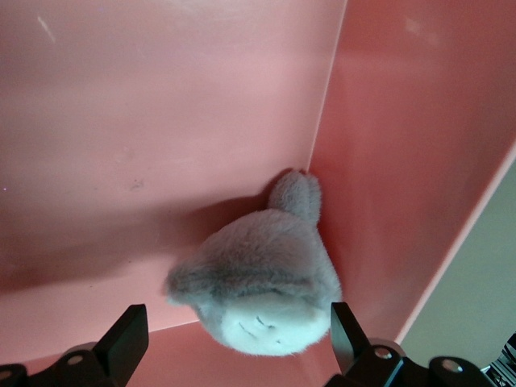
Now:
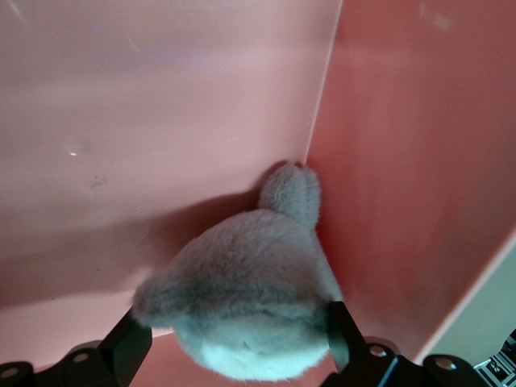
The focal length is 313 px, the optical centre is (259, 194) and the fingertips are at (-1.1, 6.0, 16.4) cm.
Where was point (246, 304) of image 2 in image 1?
[259, 284]
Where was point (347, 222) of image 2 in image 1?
[344, 220]
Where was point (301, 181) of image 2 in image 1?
[305, 185]
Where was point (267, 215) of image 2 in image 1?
[276, 213]
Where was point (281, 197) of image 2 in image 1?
[288, 199]
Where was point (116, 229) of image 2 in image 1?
[150, 225]
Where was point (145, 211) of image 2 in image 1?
[173, 210]
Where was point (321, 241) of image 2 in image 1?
[321, 236]
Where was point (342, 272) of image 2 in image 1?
[339, 264]
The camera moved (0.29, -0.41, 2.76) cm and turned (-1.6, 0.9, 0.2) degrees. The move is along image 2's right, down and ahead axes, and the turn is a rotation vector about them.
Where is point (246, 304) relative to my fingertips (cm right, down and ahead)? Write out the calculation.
Same point in image 1: (259, 284)
Lens distortion: small
Without the rotation = (259, 284) rotated by (1.6, -0.9, -0.2) degrees = (254, 275)
Parallax in y = 275 - 304 = -29 px
Pixels from centre = 275 - 194 = 81 px
Depth = (focal length * move down - pixels from centre * move ahead) / parallax = (313 * (-0.41) - 81 * 2.76) / (-29) = (-128.33 - 223.56) / (-29) = -351.89 / (-29) = 12.1 cm
Right of the camera = (x - centre x) * depth / focal length = (246 - 259) * 12.1 / 313 = -0.5 cm
Down from the camera = (y - centre y) * depth / focal length = (304 - 194) * 12.1 / 313 = 4.3 cm
From the fingertips = (right, down, depth) - fingertips = (-0.5, 4.3, 12.1) - (-1.1, 6.0, 16.4) = (0.6, -1.7, -4.3) cm
Would closing now pinch that exact spot? no
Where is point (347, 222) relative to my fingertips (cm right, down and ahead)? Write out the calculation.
Same point in image 1: (344, 220)
Lens distortion: small, but the shift is too small to rely on once the turn is undone
Estimated depth ≈ 14.6 cm
Right of the camera = (x - centre x) * depth / focal length = (347 - 259) * 14.6 / 313 = 4.1 cm
Down from the camera = (y - centre y) * depth / focal length = (222 - 194) * 14.6 / 313 = 1.3 cm
From the fingertips = (right, down, depth) - fingertips = (4.1, 1.3, 14.6) - (-1.1, 6.0, 16.4) = (5.2, -4.7, -1.8) cm
Would closing now pinch that exact spot? no
